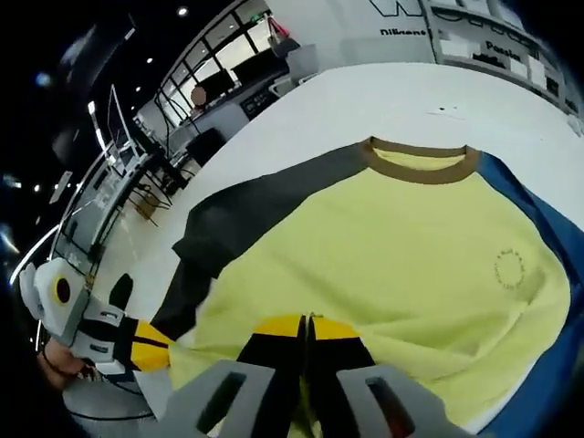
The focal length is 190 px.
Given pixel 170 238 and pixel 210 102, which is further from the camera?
pixel 210 102

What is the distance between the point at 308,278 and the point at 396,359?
0.279ft

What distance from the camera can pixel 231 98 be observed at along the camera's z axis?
5.035 feet

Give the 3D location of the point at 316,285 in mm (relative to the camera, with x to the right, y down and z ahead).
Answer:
(10, 41, 134)

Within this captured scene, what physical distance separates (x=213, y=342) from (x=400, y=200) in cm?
20.2

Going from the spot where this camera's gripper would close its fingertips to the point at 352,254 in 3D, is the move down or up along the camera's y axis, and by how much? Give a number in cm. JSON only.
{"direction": "up", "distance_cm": 3.6}

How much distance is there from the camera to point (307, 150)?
0.839ft

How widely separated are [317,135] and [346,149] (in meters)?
0.079

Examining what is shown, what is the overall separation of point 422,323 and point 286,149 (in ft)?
0.915

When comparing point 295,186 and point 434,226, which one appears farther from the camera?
point 295,186

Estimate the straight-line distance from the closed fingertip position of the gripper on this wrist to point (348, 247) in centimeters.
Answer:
4.9

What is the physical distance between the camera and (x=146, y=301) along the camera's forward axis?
209 millimetres

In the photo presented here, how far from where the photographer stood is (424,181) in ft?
0.485

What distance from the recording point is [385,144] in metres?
0.194

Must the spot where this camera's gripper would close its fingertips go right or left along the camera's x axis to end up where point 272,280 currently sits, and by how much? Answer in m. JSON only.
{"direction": "left", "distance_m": 0.035}

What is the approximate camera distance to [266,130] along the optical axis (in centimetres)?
37.3

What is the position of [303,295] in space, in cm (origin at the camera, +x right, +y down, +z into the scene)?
(0.1, 4.9, 13.3)

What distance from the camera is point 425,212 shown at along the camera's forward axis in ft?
0.432

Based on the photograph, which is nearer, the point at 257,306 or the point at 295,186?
the point at 257,306

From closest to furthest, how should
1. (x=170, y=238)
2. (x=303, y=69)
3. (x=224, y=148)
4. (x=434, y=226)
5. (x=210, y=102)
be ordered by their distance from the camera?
1. (x=434, y=226)
2. (x=170, y=238)
3. (x=224, y=148)
4. (x=303, y=69)
5. (x=210, y=102)

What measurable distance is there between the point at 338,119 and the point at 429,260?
0.881 ft

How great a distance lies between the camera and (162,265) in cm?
24.0

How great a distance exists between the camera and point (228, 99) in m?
1.571

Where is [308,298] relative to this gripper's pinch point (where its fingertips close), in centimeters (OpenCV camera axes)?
(-0.7, -0.5, 0.2)

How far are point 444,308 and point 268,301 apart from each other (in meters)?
0.126

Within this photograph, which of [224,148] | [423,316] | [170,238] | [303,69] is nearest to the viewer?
[423,316]

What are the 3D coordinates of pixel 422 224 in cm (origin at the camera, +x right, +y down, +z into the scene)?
(9.2, -0.2, 12.8)
